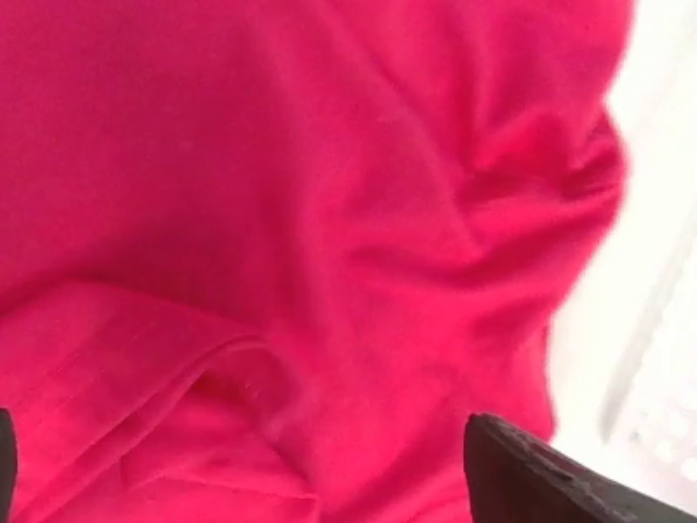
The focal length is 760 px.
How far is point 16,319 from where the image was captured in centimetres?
18.3

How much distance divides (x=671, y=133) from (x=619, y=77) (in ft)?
0.116

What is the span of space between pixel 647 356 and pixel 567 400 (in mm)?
37

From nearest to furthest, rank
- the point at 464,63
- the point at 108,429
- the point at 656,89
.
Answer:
the point at 108,429 < the point at 464,63 < the point at 656,89

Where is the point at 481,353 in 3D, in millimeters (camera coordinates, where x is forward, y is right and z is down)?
(259, 44, 31)

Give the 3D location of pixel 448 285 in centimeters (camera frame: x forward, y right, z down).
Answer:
(24.7, 3.1, 0.8)

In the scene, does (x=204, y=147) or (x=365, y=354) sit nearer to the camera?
(x=204, y=147)

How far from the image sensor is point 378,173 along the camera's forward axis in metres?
0.225

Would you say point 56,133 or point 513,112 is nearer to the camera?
point 56,133

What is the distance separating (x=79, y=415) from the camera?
197 mm

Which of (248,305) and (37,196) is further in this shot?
(248,305)

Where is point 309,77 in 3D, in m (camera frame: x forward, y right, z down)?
(0.207, -0.011, -0.049)

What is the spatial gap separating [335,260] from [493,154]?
62mm

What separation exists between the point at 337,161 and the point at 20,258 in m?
0.091

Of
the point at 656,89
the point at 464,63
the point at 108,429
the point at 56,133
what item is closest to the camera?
the point at 56,133

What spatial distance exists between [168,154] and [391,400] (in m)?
0.110

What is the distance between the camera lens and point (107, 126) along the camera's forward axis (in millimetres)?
184

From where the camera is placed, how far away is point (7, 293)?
0.592 ft

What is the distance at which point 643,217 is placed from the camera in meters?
0.289

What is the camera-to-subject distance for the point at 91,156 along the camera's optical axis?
0.183 meters

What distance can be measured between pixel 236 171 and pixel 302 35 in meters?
0.039

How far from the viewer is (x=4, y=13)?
166 mm

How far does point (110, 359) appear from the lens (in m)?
0.198
